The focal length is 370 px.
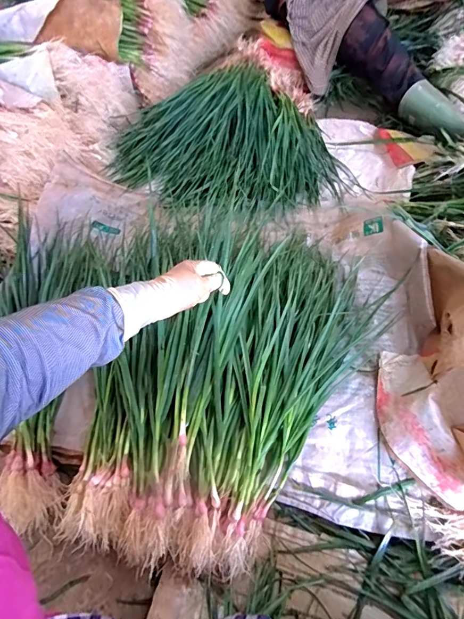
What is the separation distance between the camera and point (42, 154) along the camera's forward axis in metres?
0.883

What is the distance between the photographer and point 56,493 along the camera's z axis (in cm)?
64.4

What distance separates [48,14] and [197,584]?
1551mm

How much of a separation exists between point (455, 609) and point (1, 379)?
2.201ft

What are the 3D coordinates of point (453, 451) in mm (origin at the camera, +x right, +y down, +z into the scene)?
(329, 212, 548)

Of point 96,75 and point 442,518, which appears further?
point 96,75

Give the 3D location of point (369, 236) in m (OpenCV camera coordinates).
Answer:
(0.314, -0.166, 0.842)

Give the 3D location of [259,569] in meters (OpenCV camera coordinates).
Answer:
(0.043, 0.400, 0.568)

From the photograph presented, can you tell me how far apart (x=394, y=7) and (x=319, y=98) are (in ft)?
2.479

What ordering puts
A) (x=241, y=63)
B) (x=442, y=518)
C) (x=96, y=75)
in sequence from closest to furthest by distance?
(x=442, y=518)
(x=96, y=75)
(x=241, y=63)

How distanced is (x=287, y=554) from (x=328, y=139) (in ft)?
3.703

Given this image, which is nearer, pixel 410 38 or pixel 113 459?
pixel 113 459

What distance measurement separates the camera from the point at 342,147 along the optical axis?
3.806ft

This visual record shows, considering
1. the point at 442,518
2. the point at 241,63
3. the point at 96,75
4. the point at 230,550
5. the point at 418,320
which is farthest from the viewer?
the point at 241,63

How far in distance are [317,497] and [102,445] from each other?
1.225 feet

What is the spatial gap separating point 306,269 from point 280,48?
1.016 m

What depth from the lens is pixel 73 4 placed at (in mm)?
1159

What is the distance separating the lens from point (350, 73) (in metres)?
1.351

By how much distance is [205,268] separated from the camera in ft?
1.696

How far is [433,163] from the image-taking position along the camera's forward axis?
3.164 ft

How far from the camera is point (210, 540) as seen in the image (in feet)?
1.710

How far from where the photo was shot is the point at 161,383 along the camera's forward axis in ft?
1.990

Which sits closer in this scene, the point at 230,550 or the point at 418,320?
the point at 230,550
